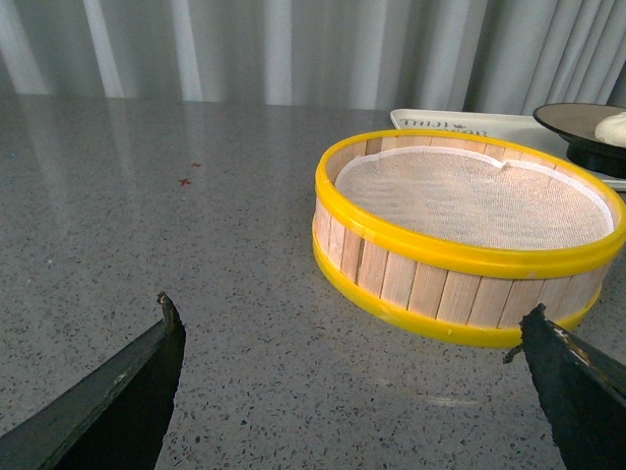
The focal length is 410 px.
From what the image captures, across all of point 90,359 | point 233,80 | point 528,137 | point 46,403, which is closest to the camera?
point 46,403

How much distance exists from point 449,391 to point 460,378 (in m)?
0.012

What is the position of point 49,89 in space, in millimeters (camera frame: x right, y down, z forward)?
(-459, -254, 705)

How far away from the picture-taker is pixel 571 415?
81mm

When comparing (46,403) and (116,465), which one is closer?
(116,465)

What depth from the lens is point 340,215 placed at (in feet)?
0.819

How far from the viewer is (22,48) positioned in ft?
2.158

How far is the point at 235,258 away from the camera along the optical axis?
0.307 metres

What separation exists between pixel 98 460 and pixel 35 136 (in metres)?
0.599

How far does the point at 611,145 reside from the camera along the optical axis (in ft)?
1.437

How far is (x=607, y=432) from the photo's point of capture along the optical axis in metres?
0.073

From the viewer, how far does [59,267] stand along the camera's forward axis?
11.33 inches

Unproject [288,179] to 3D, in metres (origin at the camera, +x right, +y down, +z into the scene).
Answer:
(-0.027, -0.060, 0.444)

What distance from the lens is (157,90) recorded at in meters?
0.720

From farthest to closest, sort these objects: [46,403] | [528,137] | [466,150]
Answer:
[528,137] → [466,150] → [46,403]

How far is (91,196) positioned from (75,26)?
44.8 cm

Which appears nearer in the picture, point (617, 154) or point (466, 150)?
point (466, 150)

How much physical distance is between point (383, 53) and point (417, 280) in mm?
550

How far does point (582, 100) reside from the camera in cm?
70.0

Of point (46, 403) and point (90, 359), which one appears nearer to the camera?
point (46, 403)

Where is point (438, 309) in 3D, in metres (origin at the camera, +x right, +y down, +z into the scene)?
(0.071, 0.043, 0.229)

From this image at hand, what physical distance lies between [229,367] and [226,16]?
2.026 feet

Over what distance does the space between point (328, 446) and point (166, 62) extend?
691mm
